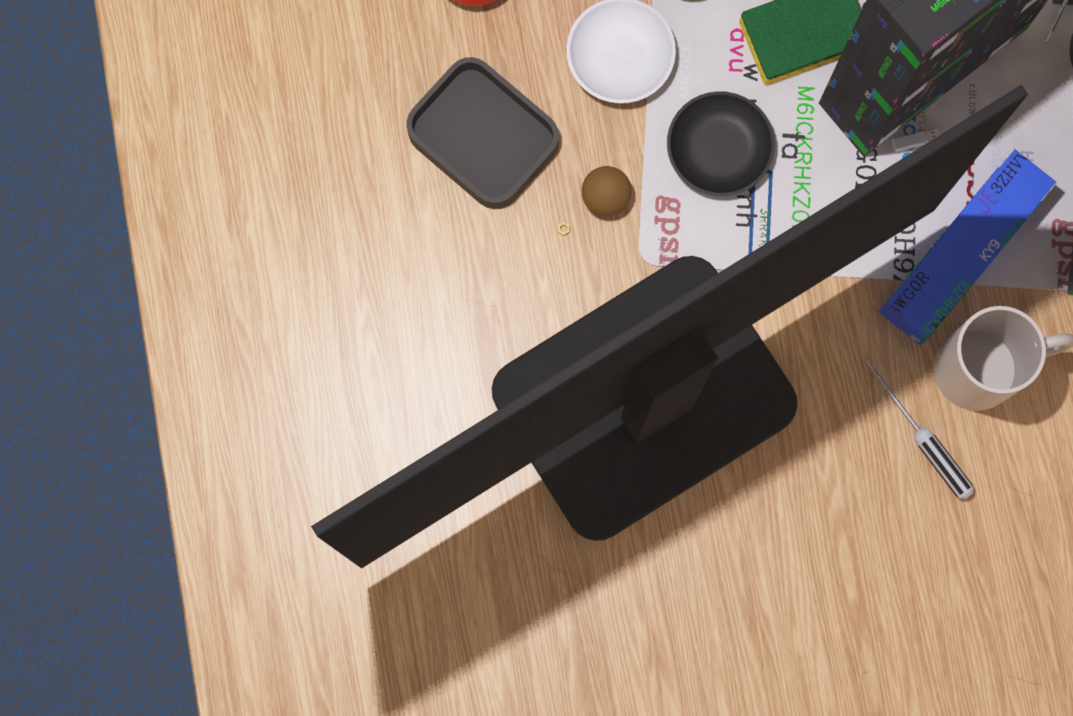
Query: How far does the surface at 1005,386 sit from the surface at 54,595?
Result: 4.0 feet
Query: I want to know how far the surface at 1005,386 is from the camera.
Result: 5.8 feet
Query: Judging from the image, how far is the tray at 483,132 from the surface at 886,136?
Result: 1.1 feet
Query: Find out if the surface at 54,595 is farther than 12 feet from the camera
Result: No
